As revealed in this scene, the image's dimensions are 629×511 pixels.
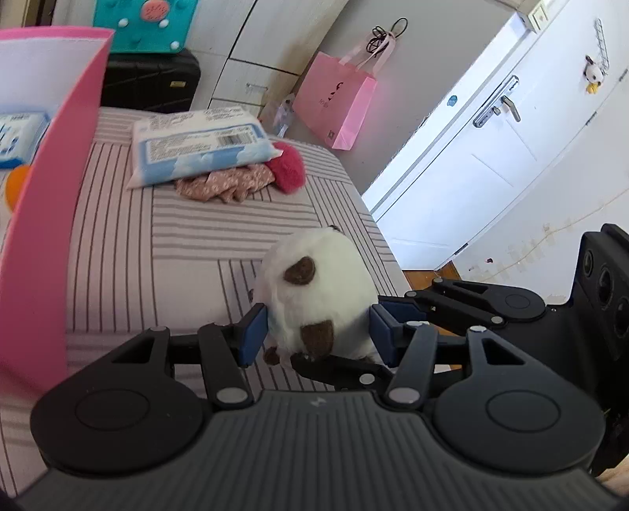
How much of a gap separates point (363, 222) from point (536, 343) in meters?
0.283

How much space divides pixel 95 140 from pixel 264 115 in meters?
1.051

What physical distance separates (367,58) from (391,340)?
3.145ft

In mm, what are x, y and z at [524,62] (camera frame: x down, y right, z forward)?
(-529, 609, 577)

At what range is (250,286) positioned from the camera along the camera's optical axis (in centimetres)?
23.5

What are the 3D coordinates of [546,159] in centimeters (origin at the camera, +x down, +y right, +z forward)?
(-40.2, 111.7, 106.4)

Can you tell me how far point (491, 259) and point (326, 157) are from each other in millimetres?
1412

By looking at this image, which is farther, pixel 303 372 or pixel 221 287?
pixel 221 287

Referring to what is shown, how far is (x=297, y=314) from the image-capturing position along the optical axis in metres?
0.144

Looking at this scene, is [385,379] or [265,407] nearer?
[265,407]

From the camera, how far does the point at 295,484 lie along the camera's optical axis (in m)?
0.035

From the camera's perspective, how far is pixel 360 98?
0.800 m

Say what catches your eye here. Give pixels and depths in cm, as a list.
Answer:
- white plush panda (319, 291): 14.4 cm
- striped bed (157, 244): 21.0 cm
- pink paper bag (334, 106): 87.0 cm

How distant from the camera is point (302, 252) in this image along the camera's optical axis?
15.5cm

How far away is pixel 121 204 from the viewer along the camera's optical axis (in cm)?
20.9

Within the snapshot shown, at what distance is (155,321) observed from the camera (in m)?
0.175

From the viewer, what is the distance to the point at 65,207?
0.143 metres
